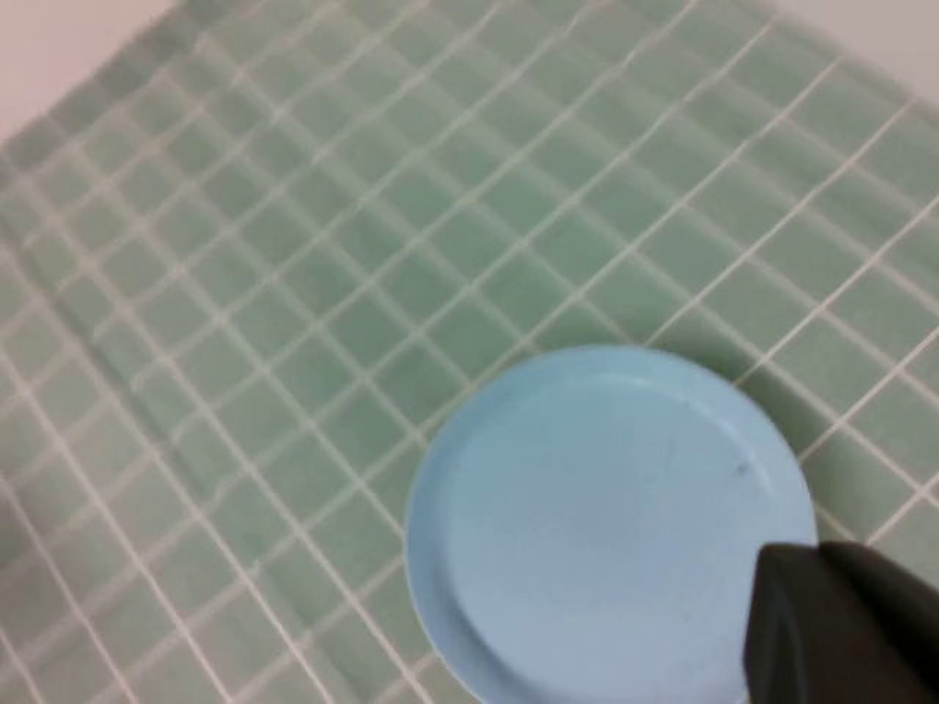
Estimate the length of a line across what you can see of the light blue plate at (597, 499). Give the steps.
Actual size ≈ 19.3 cm
Edge pixels: (407, 525), (813, 525)
Apparent size = 813 − 407 = 406 px
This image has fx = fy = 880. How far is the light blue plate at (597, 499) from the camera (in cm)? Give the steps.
Depth = focal length × actual size ÷ apparent size = 880 × 19.3 ÷ 406 = 41.8 cm
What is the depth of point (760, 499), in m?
0.429
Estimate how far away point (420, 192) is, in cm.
54.2
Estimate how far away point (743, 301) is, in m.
0.474
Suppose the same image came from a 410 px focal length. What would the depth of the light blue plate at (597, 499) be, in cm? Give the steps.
Depth = focal length × actual size ÷ apparent size = 410 × 19.3 ÷ 406 = 19.5 cm
